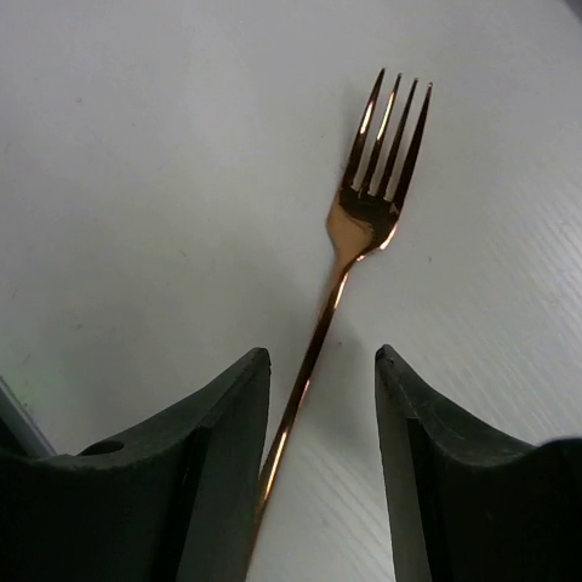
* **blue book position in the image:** not in frame
* **the fork at [360, 218] offset left or right of the jaws:** right by 13 mm
